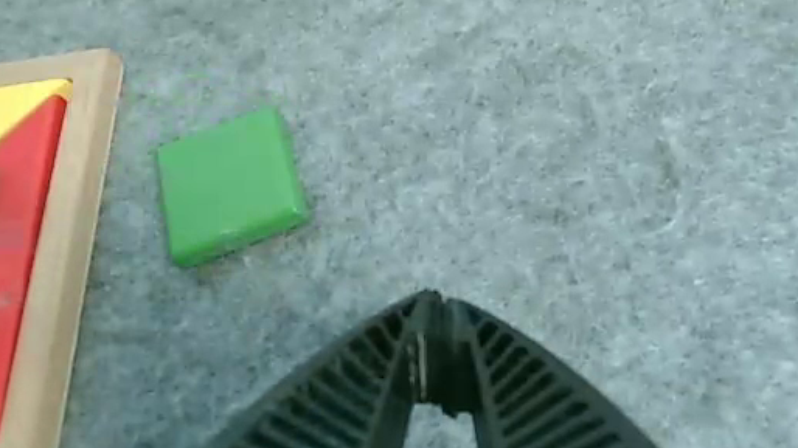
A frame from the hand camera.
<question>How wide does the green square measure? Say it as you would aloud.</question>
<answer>thirty-five millimetres</answer>
